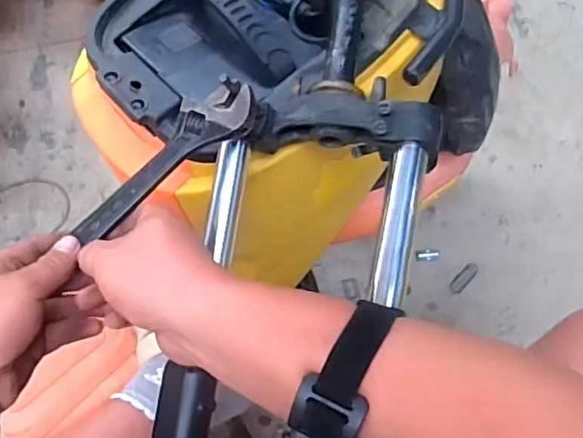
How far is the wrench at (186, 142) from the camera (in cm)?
43.7
